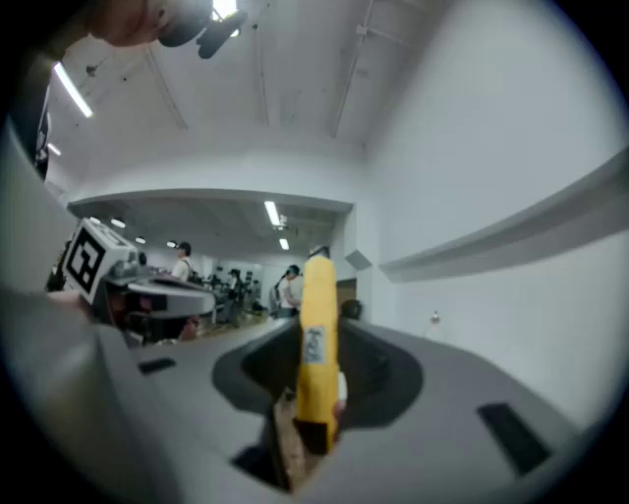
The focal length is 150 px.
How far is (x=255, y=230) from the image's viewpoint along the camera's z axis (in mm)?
4638

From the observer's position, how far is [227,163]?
4.091 feet

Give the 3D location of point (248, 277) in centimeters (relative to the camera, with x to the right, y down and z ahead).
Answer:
(-271.4, 107.0, 526.5)

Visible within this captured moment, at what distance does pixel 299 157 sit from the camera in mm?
1365

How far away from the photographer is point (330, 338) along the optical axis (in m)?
0.10

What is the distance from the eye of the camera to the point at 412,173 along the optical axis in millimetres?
709

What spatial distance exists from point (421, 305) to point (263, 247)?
5623mm

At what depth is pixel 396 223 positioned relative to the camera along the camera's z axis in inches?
34.58

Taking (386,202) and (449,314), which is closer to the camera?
(449,314)

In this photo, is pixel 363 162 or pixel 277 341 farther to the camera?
pixel 363 162

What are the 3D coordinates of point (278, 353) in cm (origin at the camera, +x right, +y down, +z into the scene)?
(-2.4, 6.2, 7.5)

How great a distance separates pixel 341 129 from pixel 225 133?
1412 millimetres

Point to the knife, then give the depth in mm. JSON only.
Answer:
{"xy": [318, 335], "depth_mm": 100}

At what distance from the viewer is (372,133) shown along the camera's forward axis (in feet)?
4.03

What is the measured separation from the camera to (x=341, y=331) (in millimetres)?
100

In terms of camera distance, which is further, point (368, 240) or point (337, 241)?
point (337, 241)

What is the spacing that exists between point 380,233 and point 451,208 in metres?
0.63

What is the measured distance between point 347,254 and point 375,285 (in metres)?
0.41
